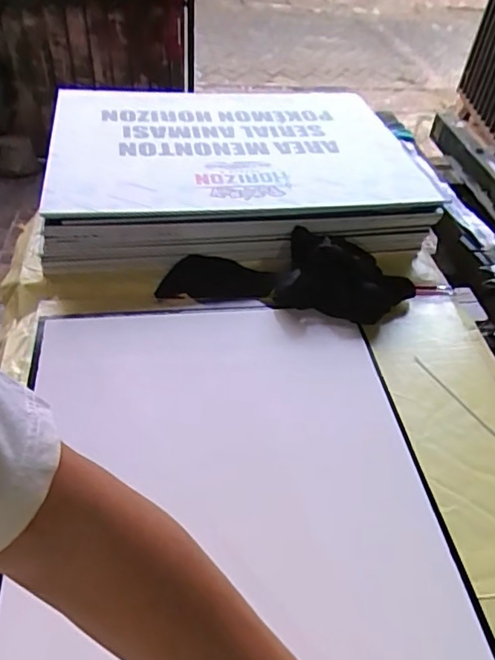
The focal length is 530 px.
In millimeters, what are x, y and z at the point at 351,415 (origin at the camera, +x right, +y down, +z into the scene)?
(118, 98, 604)

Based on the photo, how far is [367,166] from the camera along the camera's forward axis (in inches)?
32.95

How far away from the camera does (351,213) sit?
0.784 metres

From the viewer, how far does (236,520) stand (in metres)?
0.600

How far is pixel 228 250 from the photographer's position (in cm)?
77.5

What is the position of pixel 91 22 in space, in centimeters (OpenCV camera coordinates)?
(-73.3, -144.7, 249.5)

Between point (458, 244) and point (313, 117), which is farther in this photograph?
point (313, 117)

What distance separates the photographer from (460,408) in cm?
64.7

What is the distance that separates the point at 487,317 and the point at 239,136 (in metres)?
0.493

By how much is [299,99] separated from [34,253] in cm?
60.1

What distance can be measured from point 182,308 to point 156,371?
0.342 ft

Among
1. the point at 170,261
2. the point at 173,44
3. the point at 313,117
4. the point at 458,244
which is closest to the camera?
the point at 170,261

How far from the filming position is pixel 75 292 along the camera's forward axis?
73.6 cm

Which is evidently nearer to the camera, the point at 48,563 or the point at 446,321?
the point at 48,563

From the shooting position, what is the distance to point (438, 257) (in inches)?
35.14

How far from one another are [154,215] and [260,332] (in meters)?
0.215

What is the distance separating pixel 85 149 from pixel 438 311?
1.939ft

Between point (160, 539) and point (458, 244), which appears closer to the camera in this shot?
point (160, 539)

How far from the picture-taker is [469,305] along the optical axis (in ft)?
2.528

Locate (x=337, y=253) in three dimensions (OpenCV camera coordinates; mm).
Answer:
(130, -109, 761)

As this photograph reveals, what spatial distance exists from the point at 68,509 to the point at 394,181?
693mm

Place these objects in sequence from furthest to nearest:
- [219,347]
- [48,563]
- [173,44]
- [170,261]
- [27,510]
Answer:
1. [173,44]
2. [170,261]
3. [219,347]
4. [48,563]
5. [27,510]

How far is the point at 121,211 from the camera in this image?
712mm
